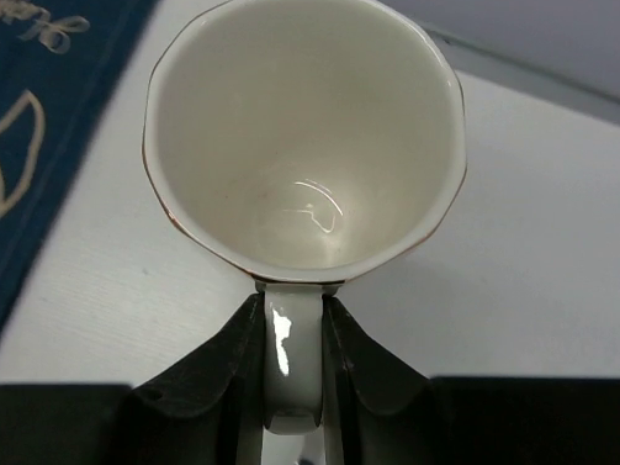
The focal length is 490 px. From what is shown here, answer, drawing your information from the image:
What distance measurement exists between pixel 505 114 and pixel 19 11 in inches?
15.94

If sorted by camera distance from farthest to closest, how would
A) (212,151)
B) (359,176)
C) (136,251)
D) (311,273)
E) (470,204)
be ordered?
(470,204) > (136,251) > (359,176) > (212,151) > (311,273)

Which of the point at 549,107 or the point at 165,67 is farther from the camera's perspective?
the point at 549,107

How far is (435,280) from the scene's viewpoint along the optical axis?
36.1 cm

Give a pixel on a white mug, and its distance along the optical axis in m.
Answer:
(303,127), 0.171 m

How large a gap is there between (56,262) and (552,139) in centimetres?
39.6

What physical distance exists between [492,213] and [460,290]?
0.067 m

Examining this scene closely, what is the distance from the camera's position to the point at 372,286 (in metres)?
0.354

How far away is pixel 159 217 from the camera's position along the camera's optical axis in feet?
1.150

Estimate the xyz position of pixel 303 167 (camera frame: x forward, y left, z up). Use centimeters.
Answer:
(18.5, 0.2, 2.5)

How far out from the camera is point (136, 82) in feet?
1.237

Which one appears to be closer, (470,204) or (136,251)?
(136,251)

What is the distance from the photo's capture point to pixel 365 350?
0.096m

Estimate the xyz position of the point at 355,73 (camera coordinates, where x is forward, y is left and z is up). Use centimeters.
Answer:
(14.8, -1.4, 4.8)

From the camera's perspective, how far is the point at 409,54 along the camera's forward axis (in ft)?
0.440

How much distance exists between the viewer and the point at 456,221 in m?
0.375

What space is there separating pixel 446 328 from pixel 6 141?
1.151 feet

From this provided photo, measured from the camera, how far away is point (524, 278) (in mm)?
369
